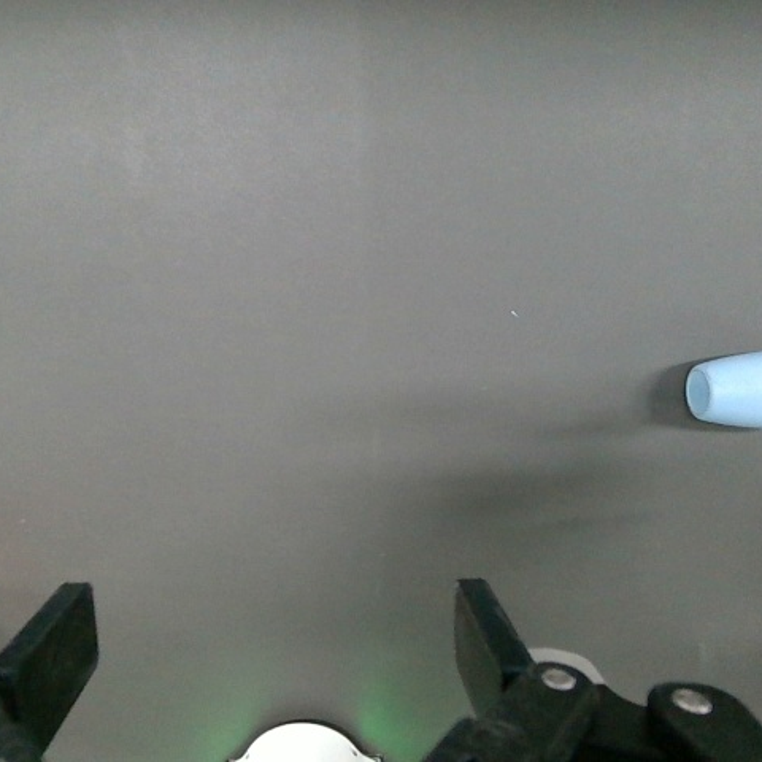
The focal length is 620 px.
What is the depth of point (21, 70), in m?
0.548
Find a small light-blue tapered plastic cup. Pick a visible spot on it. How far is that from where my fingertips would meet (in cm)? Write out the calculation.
Where the fingertips would meet: at (277, 620), depth ≈ 16.4 cm
Small light-blue tapered plastic cup: at (761, 389), depth ≈ 54.3 cm
Ahead = object depth − fingertip depth = 54.3 − 16.4 = 37.9 cm
Right of the fingertips ≈ 40.7 cm
Down from the fingertips ≈ -6.1 cm
Distance = √(ahead² + right² + down²) = √(37.9² + 40.7² + (-6.1)²) = 55.9 cm
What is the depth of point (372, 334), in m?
0.599
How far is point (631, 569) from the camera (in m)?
0.653
